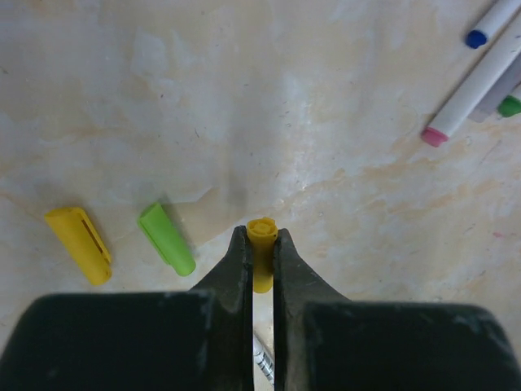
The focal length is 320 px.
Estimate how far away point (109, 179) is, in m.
0.145
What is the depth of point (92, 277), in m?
0.153
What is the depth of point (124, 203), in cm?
15.2
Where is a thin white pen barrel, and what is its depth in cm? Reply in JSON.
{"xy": [503, 52], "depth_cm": 16.6}
